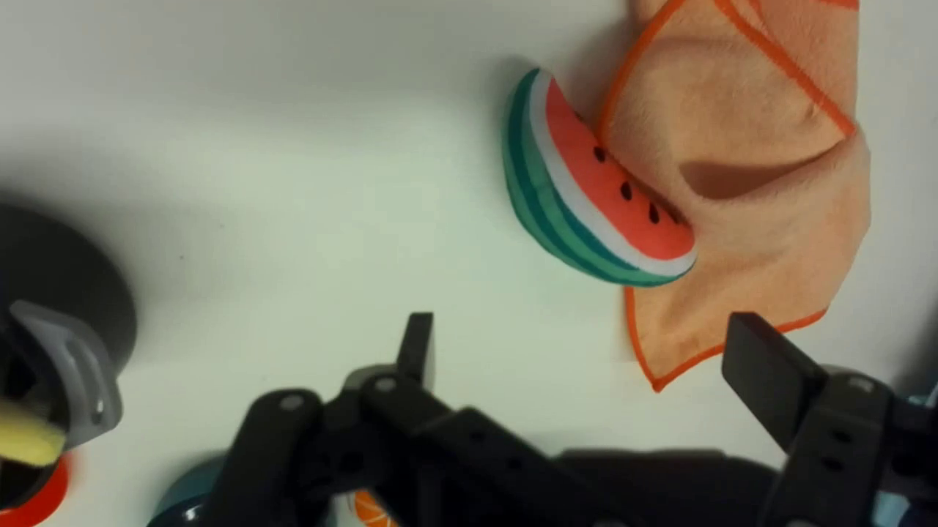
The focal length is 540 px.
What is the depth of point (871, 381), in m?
0.116
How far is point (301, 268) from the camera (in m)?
0.288
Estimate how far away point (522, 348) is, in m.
0.337
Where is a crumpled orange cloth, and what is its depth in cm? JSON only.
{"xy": [747, 248], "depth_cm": 28.5}
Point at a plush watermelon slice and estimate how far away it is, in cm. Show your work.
Pixel: (612, 193)
Edge pixels: (507, 117), (659, 285)
Size in pixels = √((659 - 507)² + (285 - 117)²) = 227 px
Actual size ≈ 10.6 cm
Distance from the camera = focal length · actual size / size in pixels = 540 · 10.6 / 227 = 25.2 cm
